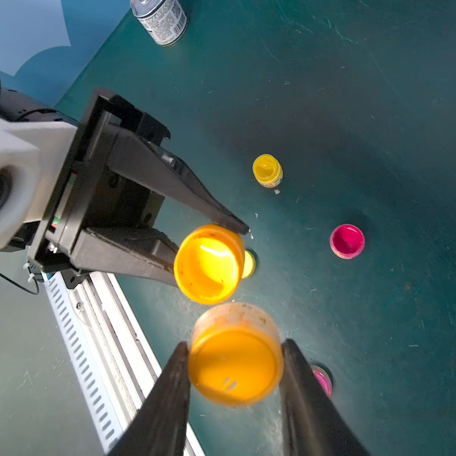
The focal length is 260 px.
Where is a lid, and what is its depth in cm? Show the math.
Location: (236, 358)
Edge pixels: (189, 354), (281, 354)
Size in the image = 281 − 189 = 92 px
Physical size ≈ 3.1 cm
Depth = focal length × physical size ÷ size in the image = 260 × 3.1 ÷ 92 = 8.8 cm
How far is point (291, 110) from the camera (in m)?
0.348
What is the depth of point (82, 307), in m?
0.416
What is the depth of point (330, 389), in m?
0.264
